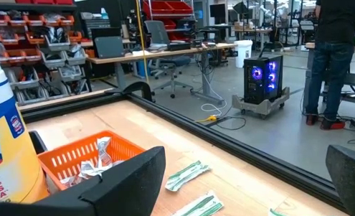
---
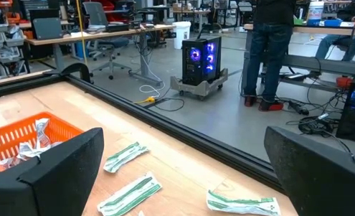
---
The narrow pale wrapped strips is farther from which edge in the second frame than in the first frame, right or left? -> right
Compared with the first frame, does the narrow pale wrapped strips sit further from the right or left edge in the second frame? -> right
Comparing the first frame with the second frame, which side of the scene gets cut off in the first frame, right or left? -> right
